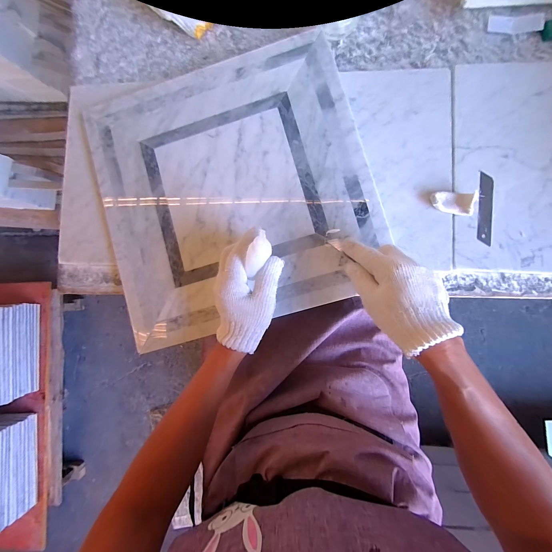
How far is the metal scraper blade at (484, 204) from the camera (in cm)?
33.1
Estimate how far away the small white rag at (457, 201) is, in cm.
32.5
